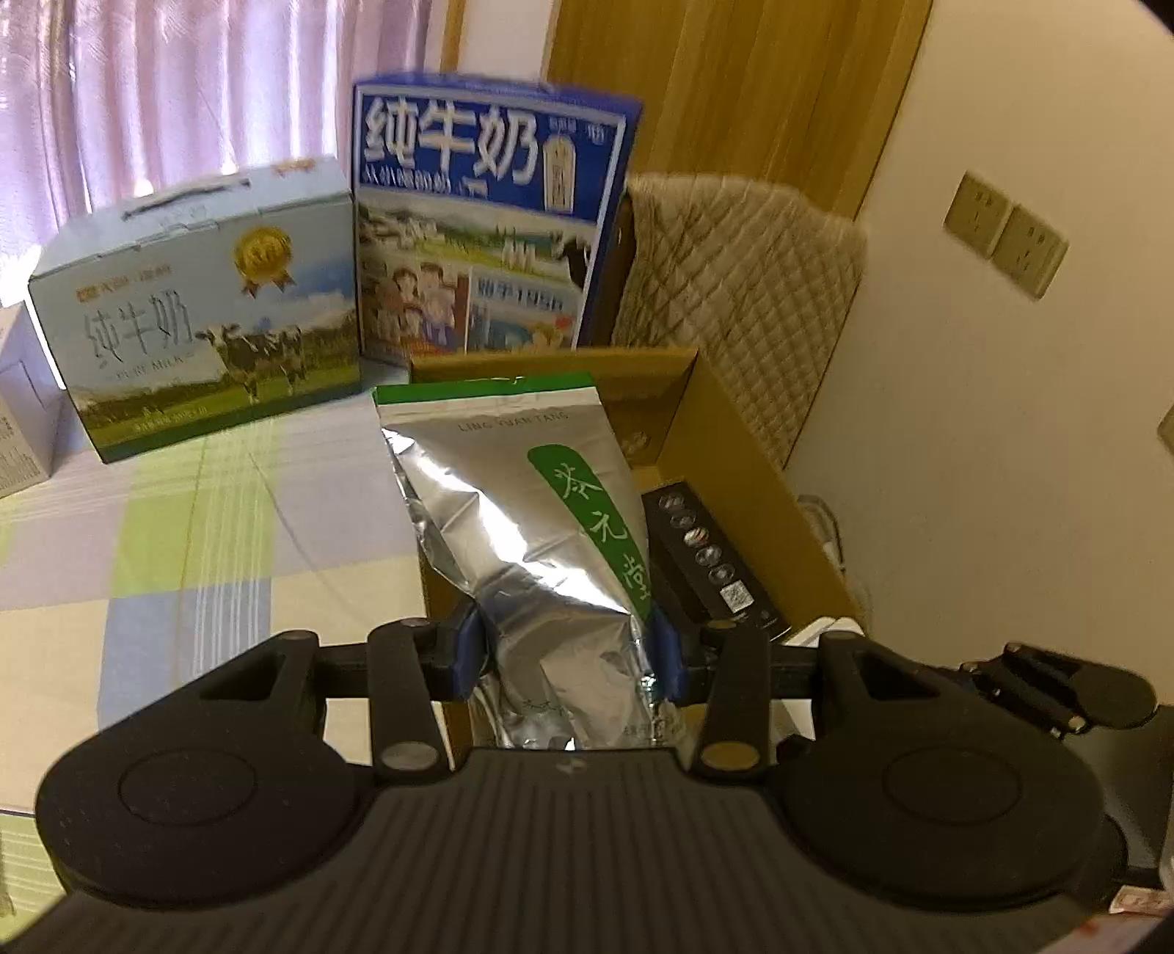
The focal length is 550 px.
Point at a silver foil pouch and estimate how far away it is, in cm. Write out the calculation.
Position in the image: (515, 478)
Endpoints: (456, 587), (644, 521)
Size in pixels = sqrt((644 - 456)^2 + (587 - 521)^2) = 199 px
Real size: about 5.3 cm
Depth = focal length * real size / size in pixels = 550 * 5.3 / 199 = 14.6 cm
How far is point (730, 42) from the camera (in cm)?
43.0
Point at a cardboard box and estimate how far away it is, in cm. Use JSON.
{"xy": [193, 310], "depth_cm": 33.6}
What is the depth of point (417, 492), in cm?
14.0
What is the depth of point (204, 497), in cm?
38.0
